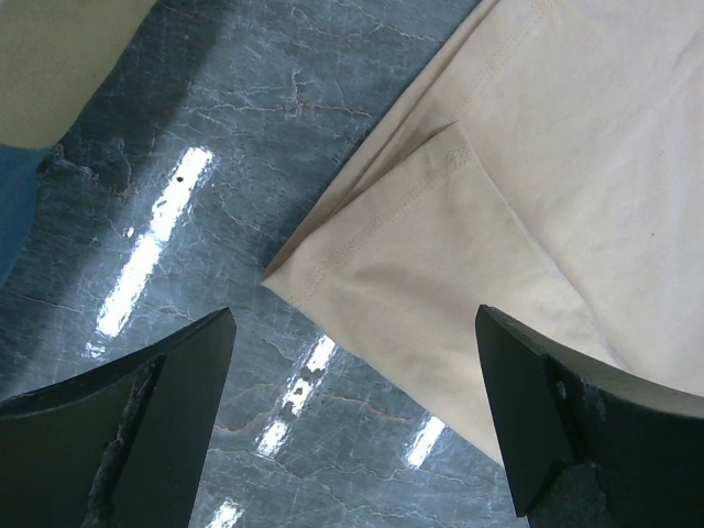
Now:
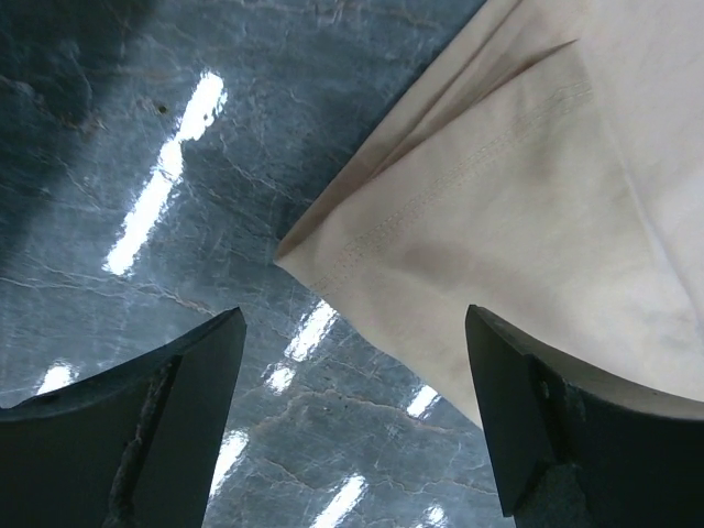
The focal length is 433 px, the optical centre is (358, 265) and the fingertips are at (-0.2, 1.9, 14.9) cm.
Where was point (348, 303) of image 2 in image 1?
[317, 312]
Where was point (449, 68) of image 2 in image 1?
[378, 142]
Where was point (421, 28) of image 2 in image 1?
[356, 116]
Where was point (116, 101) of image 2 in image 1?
[147, 175]
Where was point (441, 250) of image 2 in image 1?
[384, 268]
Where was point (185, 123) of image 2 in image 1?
[195, 188]
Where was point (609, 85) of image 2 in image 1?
[490, 147]
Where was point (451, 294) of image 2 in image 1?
[394, 301]
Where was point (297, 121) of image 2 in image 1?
[274, 183]
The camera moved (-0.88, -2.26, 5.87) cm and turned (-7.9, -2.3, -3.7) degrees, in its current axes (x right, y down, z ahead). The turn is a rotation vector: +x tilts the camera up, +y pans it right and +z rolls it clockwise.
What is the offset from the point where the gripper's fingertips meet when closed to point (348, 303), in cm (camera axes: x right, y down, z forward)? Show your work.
Same point in image 1: (317, 312)
Lens distortion: small
Corrected for the turn = (317, 312) rotated by (7.9, 2.3, 3.7) degrees = (334, 250)
Shift in y = 250 − 303 = -53 px
Pixels from centre = 250 − 265 = -15 px
Depth = (focal length × move down − pixels from centre × move ahead) ÷ shift = (433 × (-2.26) − (-15) × 5.87) ÷ (-53) = (-978.58 − (-88.05)) ÷ (-53) = -890.53 ÷ (-53) = 16.8 cm
Right of the camera = (x − centre x) × depth ÷ focal length = (348 − 358) × 16.8 ÷ 433 = -0.4 cm
Down from the camera = (y − centre y) × depth ÷ focal length = (303 − 265) × 16.8 ÷ 433 = 1.5 cm
Offset = (right, down, depth) − fingertips = (-0.4, 1.5, 16.8) − (-0.2, 1.9, 14.9) = (-0.2, -0.4, 1.9) cm
Between the fingers? maybe
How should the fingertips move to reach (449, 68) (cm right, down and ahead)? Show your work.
Same point in image 1: (378, 142)
Lens distortion: small
Corrected for the turn = (378, 142) rotated by (7.9, 2.3, 3.7) degrees = (407, 76)
Shift in x = 407 − 449 = -42 px
Pixels from centre = 407 − 358 = 49 px
Depth = (focal length × move right − pixels from centre × move ahead) ÷ shift = (433 × (-0.88) − 49 × 5.87) ÷ (-42) = (-381.04 − 287.63) ÷ (-42) = -668.67 ÷ (-42) = 15.9 cm
Right of the camera = (x − centre x) × depth ÷ focal length = (449 − 358) × 15.9 ÷ 433 = 3.3 cm
Down from the camera = (y − centre y) × depth ÷ focal length = (68 − 265) × 15.9 ÷ 433 = -7.2 cm
Offset = (right, down, depth) − fingertips = (3.3, -7.2, 15.9) − (-0.2, 1.9, 14.9) = (3.5, -9.1, 1.0) cm
Between the fingers? no
